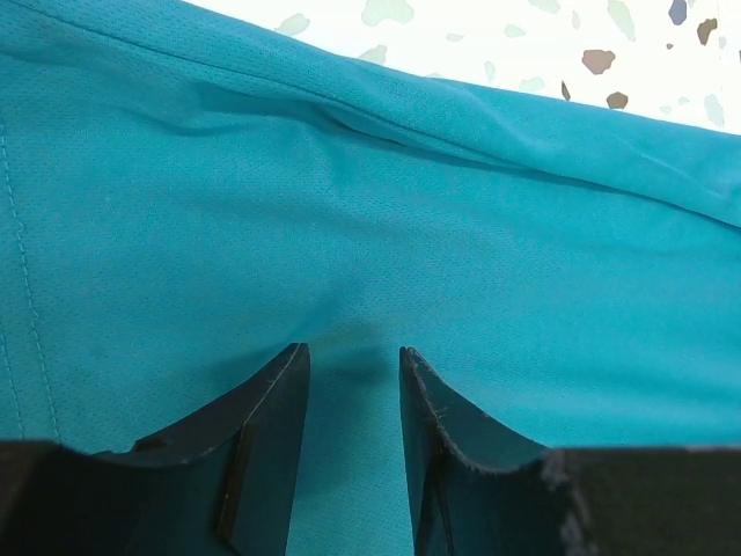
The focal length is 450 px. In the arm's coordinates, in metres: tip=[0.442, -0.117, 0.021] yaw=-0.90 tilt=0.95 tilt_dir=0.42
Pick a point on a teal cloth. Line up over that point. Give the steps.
Teal cloth: pixel (227, 191)
Spot straight below the gripper: (346, 354)
Error right in the image ≈ -0.041 m
Error up in the image ≈ 0.052 m
Image right, in the arm's axes = (cos(yaw), sin(yaw)) = (cos(-0.90), sin(-0.90)) = (0.622, -0.783)
Image up, in the arm's axes = (-sin(yaw), cos(yaw)) = (0.783, 0.622)
Move = error right × image right + error up × image up = -0.041 × (0.622, -0.783) + 0.052 × (0.783, 0.622) = (0.015, 0.064) m
Target = tip + move = (0.442, -0.117) + (0.015, 0.064) = (0.457, -0.053) m
Length of the move = √(0.015² + 0.064²) = 0.066 m
Lined up already (within 0.02 m)? 0.066 ≥ 0.02, so no
